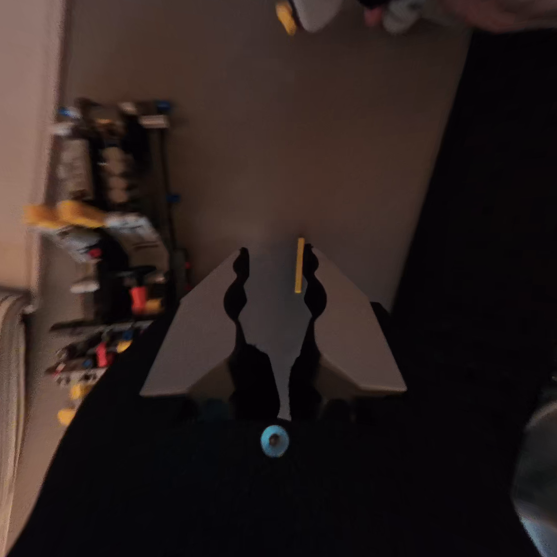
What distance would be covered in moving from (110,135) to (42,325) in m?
0.141

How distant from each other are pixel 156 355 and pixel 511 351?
20.7cm

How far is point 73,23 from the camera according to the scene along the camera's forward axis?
16.4cm

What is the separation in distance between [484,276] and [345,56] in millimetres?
181

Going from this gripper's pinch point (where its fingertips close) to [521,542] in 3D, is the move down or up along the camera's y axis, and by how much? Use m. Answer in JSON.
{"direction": "down", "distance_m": 0.060}

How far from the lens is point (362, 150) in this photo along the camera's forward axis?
6.69 inches

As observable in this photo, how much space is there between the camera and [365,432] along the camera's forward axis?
0.051 metres

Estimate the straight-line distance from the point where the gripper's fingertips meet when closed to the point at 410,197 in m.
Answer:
0.108

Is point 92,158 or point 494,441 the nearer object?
point 92,158

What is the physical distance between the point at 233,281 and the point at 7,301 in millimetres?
161

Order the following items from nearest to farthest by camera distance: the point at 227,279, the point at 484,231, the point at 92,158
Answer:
the point at 227,279, the point at 92,158, the point at 484,231

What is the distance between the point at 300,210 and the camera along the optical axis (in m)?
0.170

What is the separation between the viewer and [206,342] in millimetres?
77

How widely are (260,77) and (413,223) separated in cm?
15.3

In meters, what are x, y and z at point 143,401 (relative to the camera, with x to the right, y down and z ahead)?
(-0.035, 0.032, 0.061)

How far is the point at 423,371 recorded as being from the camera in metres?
0.069

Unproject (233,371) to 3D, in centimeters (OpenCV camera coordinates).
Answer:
(-1.3, 2.8, 7.0)

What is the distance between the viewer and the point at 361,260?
0.563ft

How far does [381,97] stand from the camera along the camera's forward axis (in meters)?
0.169

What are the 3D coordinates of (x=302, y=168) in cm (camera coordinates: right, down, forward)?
(1.7, -8.0, 17.0)

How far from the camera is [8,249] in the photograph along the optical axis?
0.163 meters

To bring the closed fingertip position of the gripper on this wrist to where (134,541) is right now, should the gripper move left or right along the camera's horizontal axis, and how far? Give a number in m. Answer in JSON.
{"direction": "left", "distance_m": 0.023}

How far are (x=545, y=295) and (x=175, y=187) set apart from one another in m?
0.260

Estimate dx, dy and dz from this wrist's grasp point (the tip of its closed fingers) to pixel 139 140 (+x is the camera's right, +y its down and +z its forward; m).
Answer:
(-0.091, -0.076, 0.001)

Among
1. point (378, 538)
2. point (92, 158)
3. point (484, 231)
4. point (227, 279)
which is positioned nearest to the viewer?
point (378, 538)

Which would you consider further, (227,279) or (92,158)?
(92,158)

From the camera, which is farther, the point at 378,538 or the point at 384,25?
the point at 384,25
